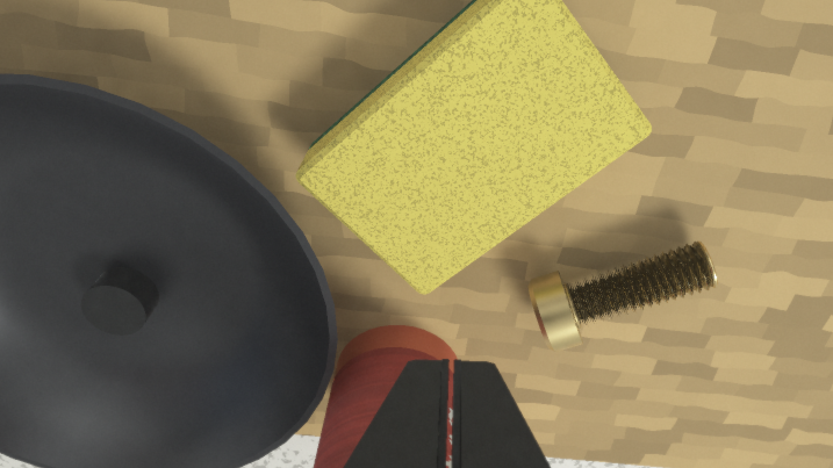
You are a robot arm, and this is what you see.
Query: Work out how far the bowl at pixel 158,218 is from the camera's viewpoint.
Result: ~23.7 cm
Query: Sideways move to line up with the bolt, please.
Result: right: 6.2 cm
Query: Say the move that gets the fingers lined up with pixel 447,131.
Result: left: 0.3 cm / up: 0.0 cm
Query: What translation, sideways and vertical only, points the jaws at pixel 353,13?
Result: left: 3.5 cm / up: 3.2 cm
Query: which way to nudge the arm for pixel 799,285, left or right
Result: right
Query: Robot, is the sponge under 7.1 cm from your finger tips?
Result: no
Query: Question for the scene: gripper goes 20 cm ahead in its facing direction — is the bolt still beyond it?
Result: no
